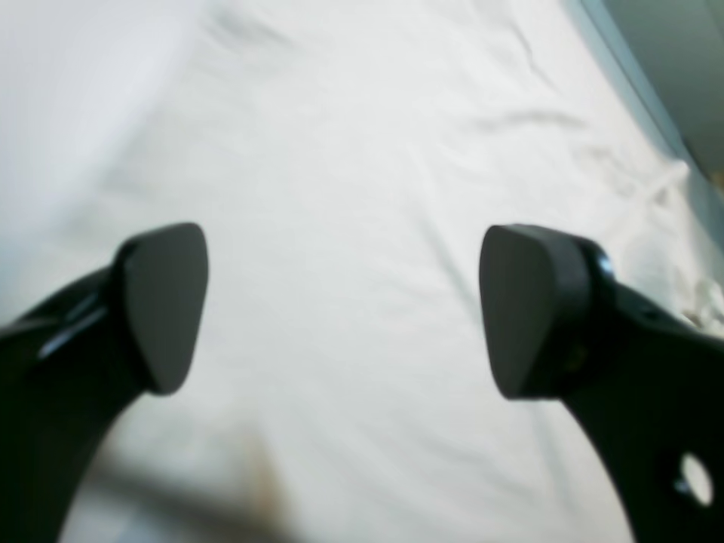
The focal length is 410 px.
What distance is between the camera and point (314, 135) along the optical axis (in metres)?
0.242

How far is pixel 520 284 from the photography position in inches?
3.17

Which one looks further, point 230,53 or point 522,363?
point 230,53

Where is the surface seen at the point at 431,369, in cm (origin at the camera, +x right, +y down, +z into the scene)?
(4.1, 5.9, 24.8)

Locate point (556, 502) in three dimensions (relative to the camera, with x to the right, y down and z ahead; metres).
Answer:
(0.132, 0.157, 0.280)

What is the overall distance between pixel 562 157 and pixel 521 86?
80 mm

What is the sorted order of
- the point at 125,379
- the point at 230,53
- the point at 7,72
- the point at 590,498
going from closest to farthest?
the point at 125,379 → the point at 7,72 → the point at 230,53 → the point at 590,498

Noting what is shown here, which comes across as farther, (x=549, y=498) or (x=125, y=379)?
(x=549, y=498)

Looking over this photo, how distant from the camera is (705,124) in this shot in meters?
0.652

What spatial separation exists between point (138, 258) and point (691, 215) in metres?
0.717

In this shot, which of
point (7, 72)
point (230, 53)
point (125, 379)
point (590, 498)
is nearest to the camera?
point (125, 379)

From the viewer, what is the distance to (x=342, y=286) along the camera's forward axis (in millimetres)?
228

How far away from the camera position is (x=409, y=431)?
227mm

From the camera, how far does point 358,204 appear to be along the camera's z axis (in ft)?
0.815

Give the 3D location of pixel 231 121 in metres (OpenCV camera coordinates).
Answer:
(-0.068, -0.079, 0.213)

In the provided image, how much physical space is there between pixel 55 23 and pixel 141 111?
49 millimetres

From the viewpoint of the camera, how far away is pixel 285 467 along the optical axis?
0.610 feet

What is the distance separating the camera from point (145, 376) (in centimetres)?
7.5

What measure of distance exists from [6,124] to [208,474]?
16.3 centimetres

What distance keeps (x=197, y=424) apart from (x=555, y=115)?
1.410 feet

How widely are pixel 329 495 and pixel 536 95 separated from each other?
1.316ft

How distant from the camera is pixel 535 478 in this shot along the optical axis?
0.898 feet

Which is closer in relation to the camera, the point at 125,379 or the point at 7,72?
the point at 125,379
